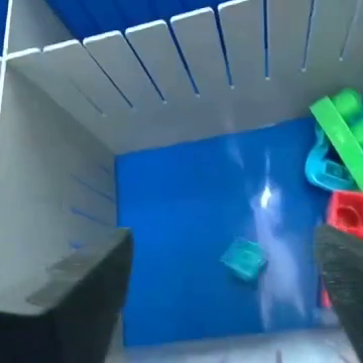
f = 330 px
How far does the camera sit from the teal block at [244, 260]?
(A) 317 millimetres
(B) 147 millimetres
(A)
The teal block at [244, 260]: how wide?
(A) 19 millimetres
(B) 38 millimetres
(B)
